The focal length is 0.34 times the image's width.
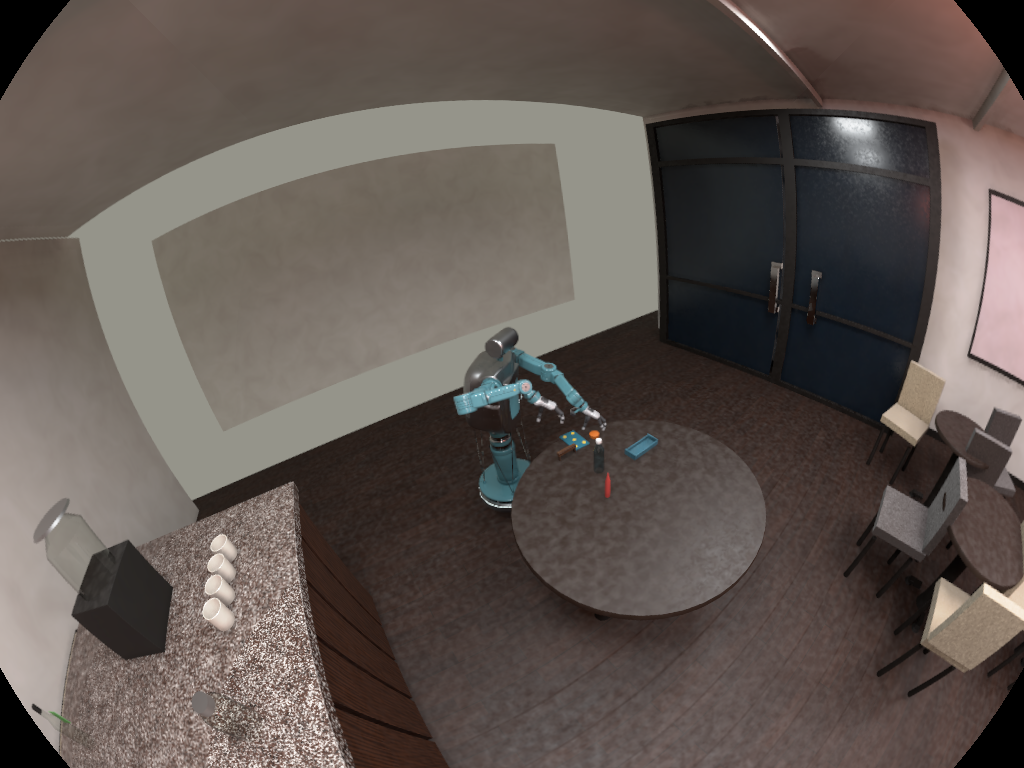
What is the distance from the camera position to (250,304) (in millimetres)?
4155

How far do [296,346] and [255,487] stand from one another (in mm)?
2442

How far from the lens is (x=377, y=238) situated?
4.869 metres

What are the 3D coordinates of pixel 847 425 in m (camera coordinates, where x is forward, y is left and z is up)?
(2.434, -3.436, -0.425)

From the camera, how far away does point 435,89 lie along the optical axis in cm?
222.7

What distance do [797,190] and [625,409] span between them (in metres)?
2.972

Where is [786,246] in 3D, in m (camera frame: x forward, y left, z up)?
(2.650, -2.809, 1.407)

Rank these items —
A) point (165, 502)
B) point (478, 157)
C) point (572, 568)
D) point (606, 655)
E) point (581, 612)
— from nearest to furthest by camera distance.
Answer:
point (572, 568) < point (606, 655) < point (581, 612) < point (165, 502) < point (478, 157)

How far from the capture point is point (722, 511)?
1313 millimetres

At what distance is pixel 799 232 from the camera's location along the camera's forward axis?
2.480 metres

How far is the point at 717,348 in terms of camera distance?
3988mm

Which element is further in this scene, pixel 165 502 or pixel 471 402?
pixel 165 502

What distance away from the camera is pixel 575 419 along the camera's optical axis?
3.478m

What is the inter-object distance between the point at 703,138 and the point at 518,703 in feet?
16.913

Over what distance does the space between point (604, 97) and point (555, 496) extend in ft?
13.160

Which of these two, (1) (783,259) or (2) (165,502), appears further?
(1) (783,259)

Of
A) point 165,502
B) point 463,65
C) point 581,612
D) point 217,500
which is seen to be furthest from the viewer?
point 217,500

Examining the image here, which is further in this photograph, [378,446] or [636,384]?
[636,384]

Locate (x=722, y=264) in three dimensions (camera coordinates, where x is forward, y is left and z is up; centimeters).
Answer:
(347.5, -247.4, 140.4)

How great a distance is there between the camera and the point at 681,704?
1.090m

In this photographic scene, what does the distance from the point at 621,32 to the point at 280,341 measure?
5.585 m

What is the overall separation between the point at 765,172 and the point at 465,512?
4.340 meters

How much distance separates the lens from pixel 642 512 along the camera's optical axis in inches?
56.16
